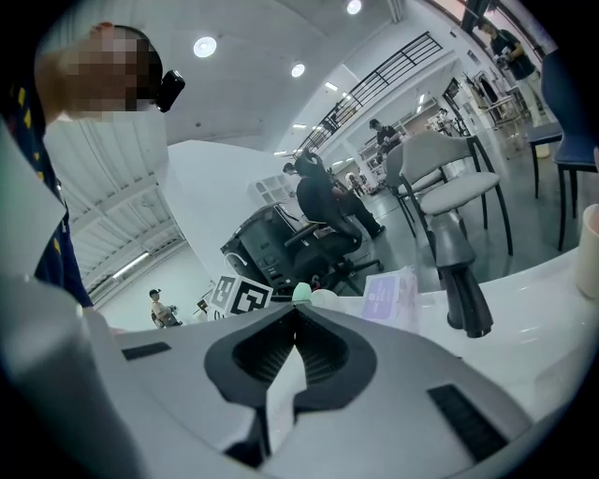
Q1. Under 0.6 m from the camera, the soap at pixel (301, 293)?
A1. Yes

Q2. Report the depth value at the surface at (350, 206). [m]
A2. 1.56 m

Q3. Range to the surface at (371, 163) in m?
A3. 4.81 m

Q4. Could you check which is nearer to the camera, the surface at (287, 257) or the surface at (223, 166)?
A4. The surface at (287, 257)

Q5. What's the distance between the surface at (284, 206) and the soap at pixel (301, 293) in m?
A5. 1.49 m

Q6. How far is the surface at (407, 181) from me, looking through this camera in m?
A6. 0.68 m

